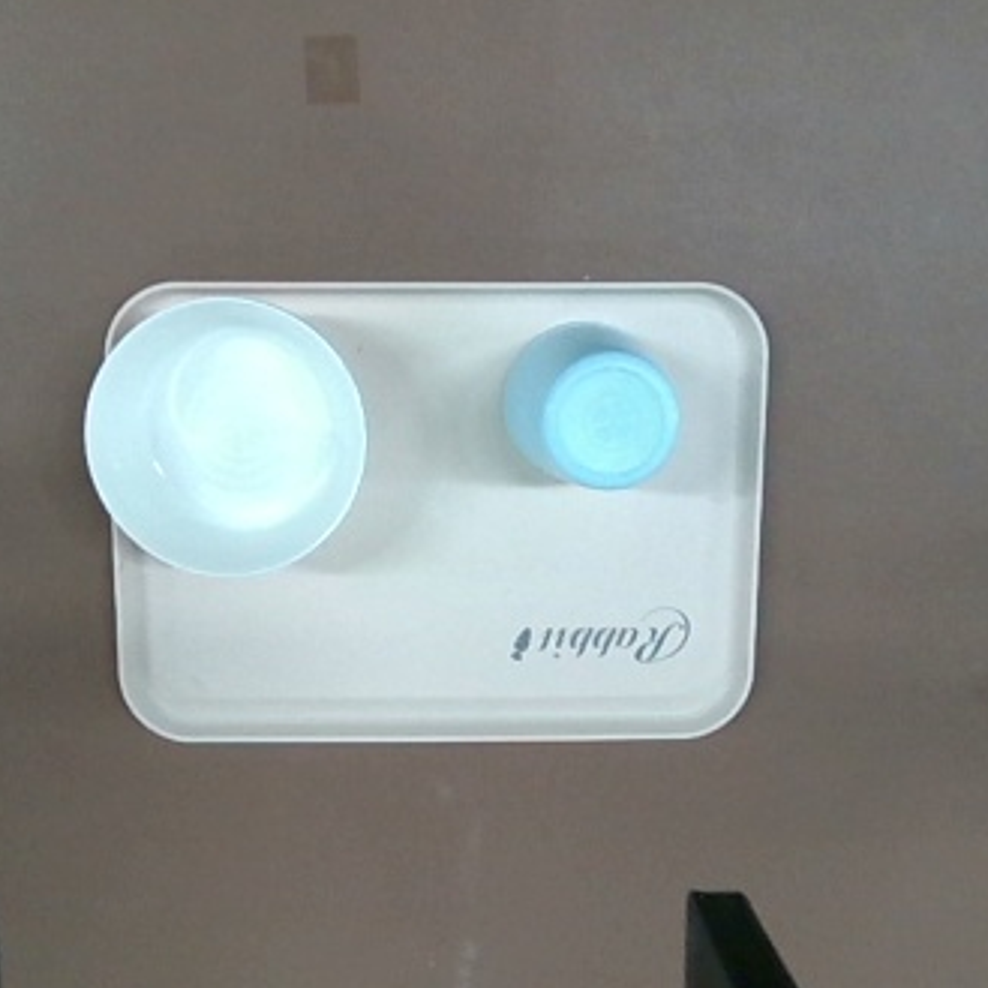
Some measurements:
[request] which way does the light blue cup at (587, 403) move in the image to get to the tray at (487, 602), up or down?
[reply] down
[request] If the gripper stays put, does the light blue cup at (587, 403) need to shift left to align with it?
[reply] yep
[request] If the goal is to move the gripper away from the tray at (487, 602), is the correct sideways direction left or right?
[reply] left
